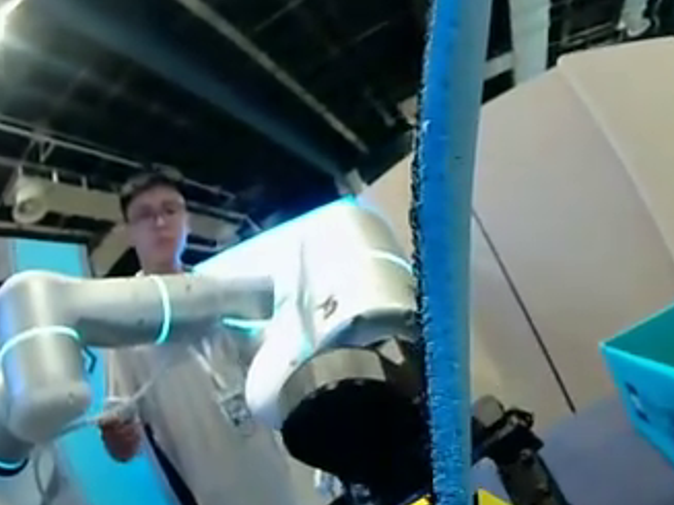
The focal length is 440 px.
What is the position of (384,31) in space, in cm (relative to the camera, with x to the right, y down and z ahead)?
(39.3, -271.7, 485.4)

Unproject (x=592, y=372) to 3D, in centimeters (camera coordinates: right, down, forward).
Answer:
(104.7, 48.0, 152.0)

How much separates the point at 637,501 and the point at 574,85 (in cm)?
174.9

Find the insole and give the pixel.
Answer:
[452, 198]

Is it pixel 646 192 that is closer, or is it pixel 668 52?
pixel 646 192

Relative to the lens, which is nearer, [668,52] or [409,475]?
[409,475]

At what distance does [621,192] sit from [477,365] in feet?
3.280

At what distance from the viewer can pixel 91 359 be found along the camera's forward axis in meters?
2.447

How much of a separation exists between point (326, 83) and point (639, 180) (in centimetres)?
463.6

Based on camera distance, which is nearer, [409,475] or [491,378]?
[409,475]

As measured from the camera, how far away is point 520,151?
1.732 meters

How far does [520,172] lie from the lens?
173.2cm

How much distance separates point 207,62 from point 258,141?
1.569 m

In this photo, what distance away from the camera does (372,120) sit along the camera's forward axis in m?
6.189

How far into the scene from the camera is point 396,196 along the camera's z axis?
6.927 ft

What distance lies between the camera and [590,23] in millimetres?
4616

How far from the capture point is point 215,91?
4.663 meters

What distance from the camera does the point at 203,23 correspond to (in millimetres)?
3858
